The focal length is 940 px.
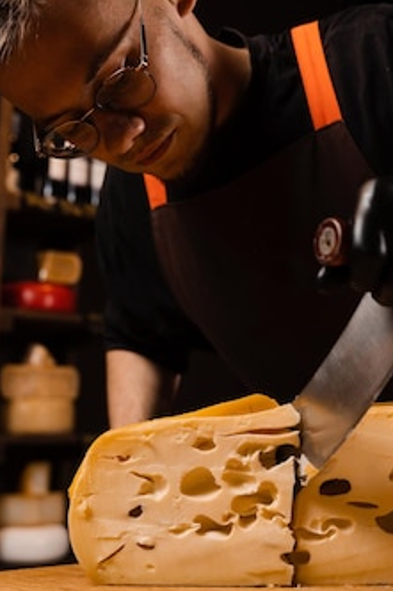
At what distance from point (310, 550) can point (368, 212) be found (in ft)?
1.55

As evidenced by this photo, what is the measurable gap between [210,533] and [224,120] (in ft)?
2.28

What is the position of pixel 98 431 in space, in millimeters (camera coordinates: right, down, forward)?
(-394, 546, 3906)

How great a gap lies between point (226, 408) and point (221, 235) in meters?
0.40

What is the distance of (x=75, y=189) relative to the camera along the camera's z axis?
3667 mm

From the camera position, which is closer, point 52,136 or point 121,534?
point 121,534

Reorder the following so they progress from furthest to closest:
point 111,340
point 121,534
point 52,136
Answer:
point 111,340 → point 52,136 → point 121,534

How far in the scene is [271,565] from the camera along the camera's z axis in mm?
1182

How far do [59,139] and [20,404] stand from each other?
7.04 ft

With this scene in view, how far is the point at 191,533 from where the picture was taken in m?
1.20

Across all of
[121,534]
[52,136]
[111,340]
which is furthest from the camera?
[111,340]

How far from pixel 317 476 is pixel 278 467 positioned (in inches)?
1.9

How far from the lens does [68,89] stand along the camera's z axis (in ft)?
4.35

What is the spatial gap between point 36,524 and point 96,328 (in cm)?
72

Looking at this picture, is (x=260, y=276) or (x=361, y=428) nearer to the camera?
(x=361, y=428)

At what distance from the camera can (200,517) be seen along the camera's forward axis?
3.97ft

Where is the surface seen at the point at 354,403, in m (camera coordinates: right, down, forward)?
(0.18, 0.12, 1.07)

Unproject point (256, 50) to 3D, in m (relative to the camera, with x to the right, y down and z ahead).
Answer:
(0.11, -0.43, 1.62)

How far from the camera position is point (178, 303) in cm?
178

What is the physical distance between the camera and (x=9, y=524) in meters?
3.36

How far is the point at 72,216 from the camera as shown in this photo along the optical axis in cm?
361

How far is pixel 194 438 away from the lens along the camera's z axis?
3.98ft

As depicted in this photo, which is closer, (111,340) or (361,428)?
(361,428)
